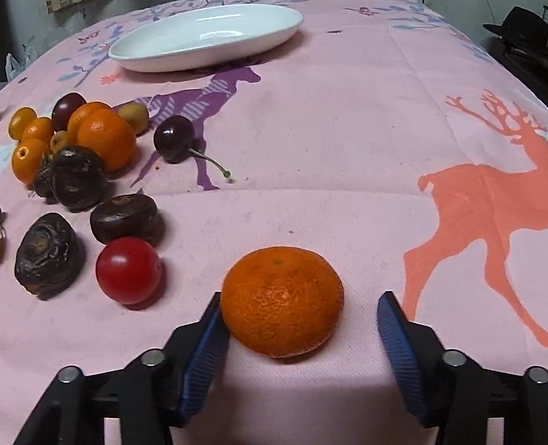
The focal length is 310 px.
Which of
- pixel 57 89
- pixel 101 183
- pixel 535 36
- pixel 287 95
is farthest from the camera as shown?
pixel 535 36

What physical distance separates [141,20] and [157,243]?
0.611 meters

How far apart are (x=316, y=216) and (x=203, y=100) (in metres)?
0.161

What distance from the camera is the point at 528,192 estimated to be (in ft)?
0.484

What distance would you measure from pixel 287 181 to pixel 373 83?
0.486 ft

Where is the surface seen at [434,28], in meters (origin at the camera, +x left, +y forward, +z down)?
(-0.242, 0.362, -0.307)

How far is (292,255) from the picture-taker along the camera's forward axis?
0.108 m

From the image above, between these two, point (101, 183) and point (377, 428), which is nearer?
point (377, 428)

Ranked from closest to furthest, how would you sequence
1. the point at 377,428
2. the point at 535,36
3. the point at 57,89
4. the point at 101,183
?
1. the point at 377,428
2. the point at 101,183
3. the point at 57,89
4. the point at 535,36

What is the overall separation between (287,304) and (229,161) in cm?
11.9

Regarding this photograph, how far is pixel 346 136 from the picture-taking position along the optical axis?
195mm

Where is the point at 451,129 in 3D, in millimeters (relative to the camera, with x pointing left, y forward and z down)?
(-129, 192, -69)

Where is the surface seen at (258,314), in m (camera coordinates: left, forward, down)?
(0.005, 0.095, 0.029)

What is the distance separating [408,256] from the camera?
0.130 metres

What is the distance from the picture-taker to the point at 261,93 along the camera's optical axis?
24.4cm

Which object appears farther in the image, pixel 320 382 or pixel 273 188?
pixel 273 188

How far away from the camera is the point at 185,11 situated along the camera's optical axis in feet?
1.731

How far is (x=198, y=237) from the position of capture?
0.149 m

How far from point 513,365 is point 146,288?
159 mm

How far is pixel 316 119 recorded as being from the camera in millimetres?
212

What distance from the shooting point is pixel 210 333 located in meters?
0.095

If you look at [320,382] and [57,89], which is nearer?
[320,382]

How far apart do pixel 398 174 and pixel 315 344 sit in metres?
0.113
